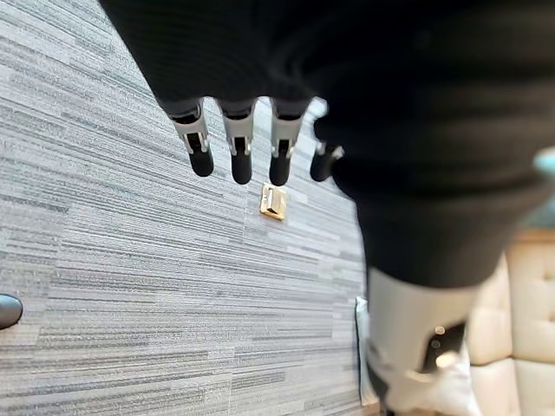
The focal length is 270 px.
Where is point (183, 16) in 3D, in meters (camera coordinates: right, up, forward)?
(-0.022, 0.046, 0.060)

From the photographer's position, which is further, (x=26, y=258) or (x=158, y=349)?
(x=158, y=349)

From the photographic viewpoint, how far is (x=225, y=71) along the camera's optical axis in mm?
77

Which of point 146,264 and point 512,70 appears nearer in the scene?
point 512,70

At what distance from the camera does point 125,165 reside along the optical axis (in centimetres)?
66.1

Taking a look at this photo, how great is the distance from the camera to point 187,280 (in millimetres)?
737

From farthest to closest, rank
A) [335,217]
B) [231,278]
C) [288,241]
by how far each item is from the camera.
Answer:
[335,217]
[288,241]
[231,278]

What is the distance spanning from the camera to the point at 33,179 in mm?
542

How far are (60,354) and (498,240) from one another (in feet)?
2.411

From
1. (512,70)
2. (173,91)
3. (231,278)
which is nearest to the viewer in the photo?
(512,70)

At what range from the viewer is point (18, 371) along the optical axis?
0.492m

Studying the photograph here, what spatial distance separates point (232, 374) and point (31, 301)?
527 mm

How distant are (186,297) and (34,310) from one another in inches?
12.00

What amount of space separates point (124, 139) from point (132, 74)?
18.1 cm

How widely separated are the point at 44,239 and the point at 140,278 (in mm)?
204

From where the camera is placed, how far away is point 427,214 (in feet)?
0.171

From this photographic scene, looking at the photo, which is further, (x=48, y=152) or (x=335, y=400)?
(x=335, y=400)

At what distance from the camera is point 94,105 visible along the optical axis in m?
0.630

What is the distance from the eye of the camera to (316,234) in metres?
1.122

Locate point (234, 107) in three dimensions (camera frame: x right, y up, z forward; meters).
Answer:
(-0.019, 0.047, 0.108)

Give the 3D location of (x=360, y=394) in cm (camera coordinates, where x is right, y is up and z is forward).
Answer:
(34.7, -76.6, 121.2)

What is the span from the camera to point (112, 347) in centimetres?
60.2

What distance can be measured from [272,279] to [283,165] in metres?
0.805
